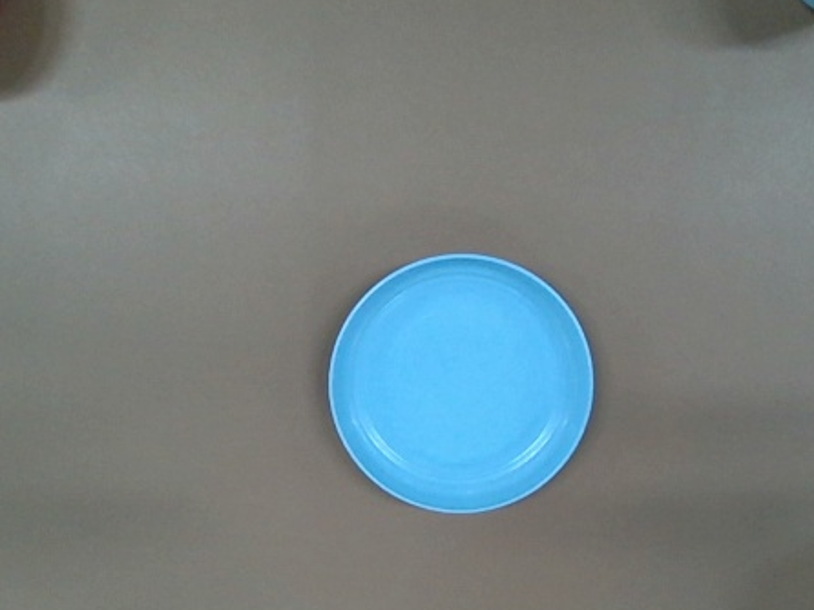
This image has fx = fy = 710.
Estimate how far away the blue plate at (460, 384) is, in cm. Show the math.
Physical size ≈ 20.1 cm
Edges: (327, 383), (594, 383)
Apparent size = 594 − 327 = 267 px
Distance = focal length × physical size ÷ apparent size = 710 × 20.1 ÷ 267 = 53.4 cm
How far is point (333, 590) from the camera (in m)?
0.594
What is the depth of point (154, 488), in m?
0.576
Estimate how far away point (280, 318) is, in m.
0.544
